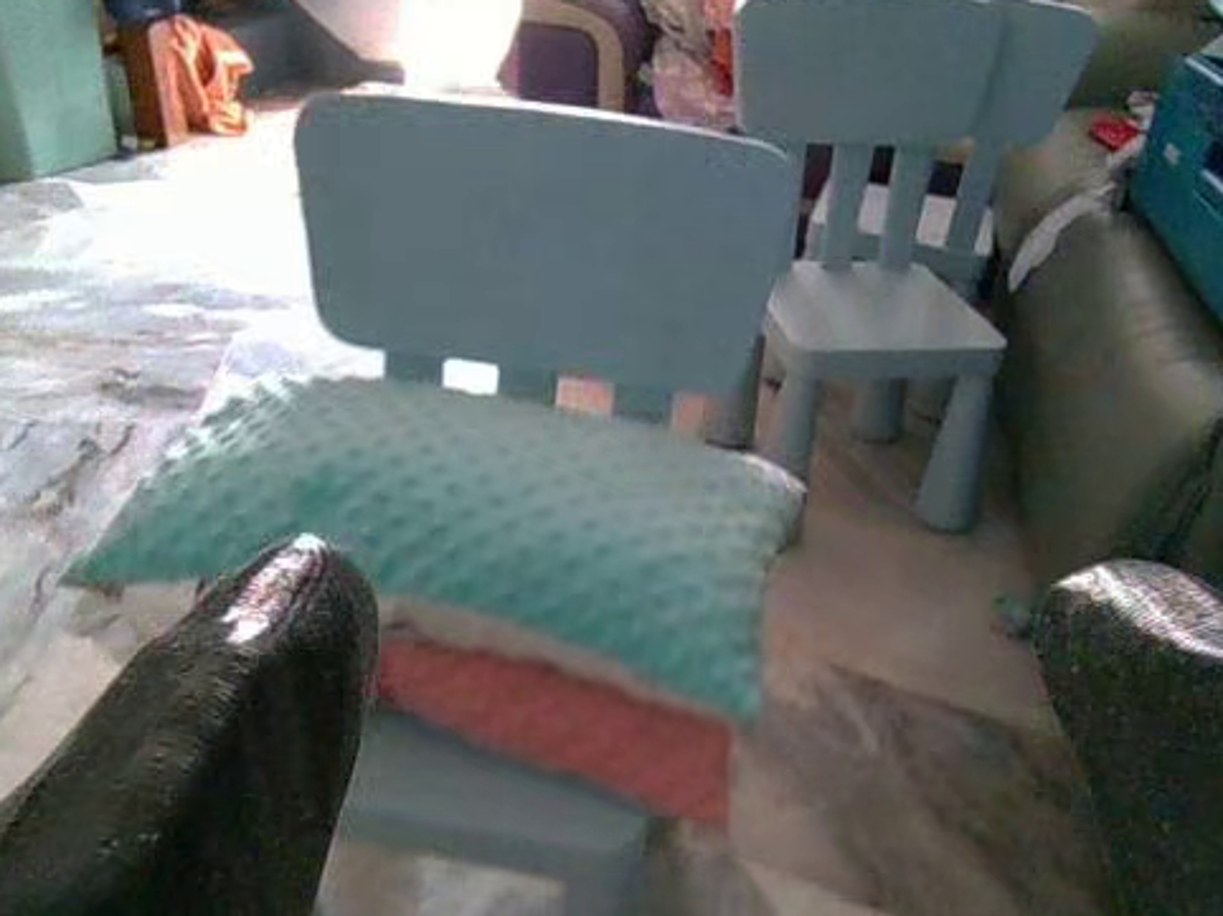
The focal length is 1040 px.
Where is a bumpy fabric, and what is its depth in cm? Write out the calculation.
Pixel: (620, 539)
Endpoints: (164, 463), (763, 586)
Apparent span = sqrt((763 - 164)^2 + (586 - 463)^2) = 611 px
True span ≈ 41.2 cm
Distance = focal length * true span / apparent span = 1040 * 41.2 / 611 = 70.1 cm
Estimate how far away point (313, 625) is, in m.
0.086
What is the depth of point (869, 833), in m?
1.077
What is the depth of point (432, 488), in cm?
66.7
